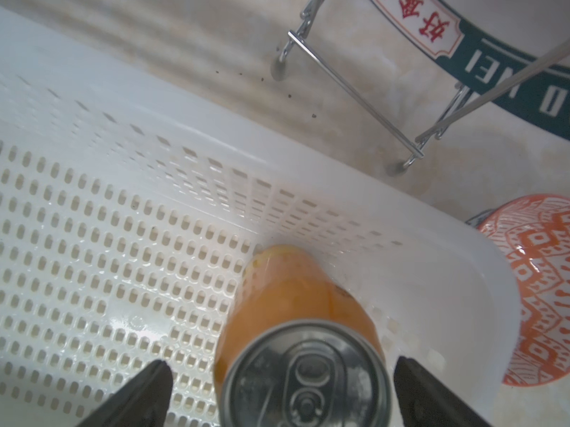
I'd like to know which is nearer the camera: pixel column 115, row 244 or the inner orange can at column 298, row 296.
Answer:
The inner orange can at column 298, row 296, by the look of it.
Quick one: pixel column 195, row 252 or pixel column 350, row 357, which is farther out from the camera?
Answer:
Pixel column 195, row 252 is deeper.
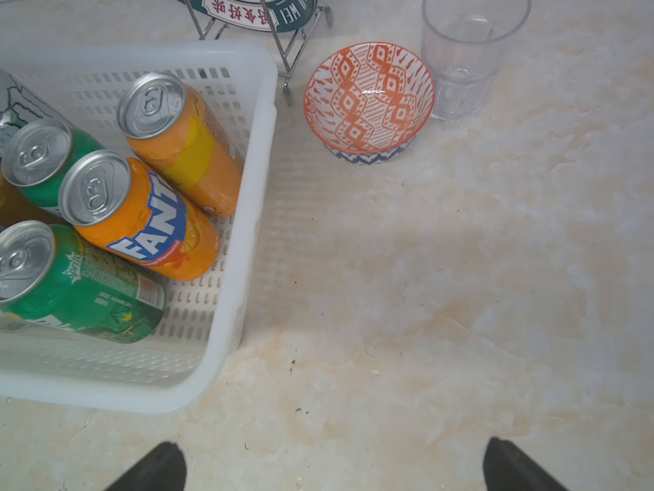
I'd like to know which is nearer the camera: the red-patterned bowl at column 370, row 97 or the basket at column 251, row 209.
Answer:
The basket, by the look of it.
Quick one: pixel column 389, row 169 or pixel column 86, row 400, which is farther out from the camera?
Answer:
Pixel column 389, row 169 is deeper.
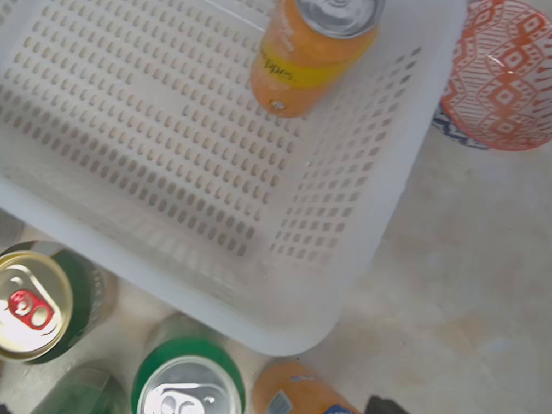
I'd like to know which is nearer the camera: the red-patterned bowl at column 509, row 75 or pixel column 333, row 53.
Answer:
Pixel column 333, row 53, by the look of it.
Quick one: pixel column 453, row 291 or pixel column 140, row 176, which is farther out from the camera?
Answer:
Pixel column 453, row 291 is deeper.
